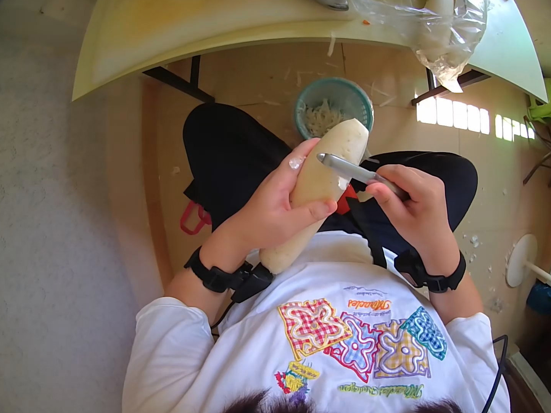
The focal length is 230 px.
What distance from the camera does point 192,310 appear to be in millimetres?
269

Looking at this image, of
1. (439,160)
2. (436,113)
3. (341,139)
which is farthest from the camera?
(436,113)

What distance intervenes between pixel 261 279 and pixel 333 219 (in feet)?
0.648

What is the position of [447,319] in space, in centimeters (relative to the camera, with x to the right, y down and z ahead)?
(25.8, 16.8, 25.1)

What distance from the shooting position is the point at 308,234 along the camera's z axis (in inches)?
10.78

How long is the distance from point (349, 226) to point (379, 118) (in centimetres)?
74.8

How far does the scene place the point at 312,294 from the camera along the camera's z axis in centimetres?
26.9

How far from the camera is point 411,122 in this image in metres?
0.903

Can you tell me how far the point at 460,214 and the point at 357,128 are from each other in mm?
451

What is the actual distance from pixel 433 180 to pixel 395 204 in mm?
52

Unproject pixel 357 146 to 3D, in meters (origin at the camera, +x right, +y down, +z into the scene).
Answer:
(0.080, -0.059, 0.215)

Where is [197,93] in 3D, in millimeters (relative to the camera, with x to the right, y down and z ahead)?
(-314, -450, 816)

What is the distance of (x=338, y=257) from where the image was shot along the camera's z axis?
33.1 cm

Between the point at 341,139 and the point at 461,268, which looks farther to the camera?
the point at 461,268

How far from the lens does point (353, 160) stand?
219 millimetres

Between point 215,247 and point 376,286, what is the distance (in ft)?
0.705

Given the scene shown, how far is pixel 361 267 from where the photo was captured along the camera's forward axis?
0.317 metres

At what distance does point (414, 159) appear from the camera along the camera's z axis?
22.13 inches

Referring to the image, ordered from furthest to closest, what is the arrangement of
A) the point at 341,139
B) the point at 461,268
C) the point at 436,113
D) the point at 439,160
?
the point at 436,113 → the point at 439,160 → the point at 461,268 → the point at 341,139

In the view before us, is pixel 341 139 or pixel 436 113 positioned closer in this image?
pixel 341 139

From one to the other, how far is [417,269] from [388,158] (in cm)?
52.4

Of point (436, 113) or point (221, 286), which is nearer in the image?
point (221, 286)

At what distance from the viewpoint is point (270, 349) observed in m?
0.188
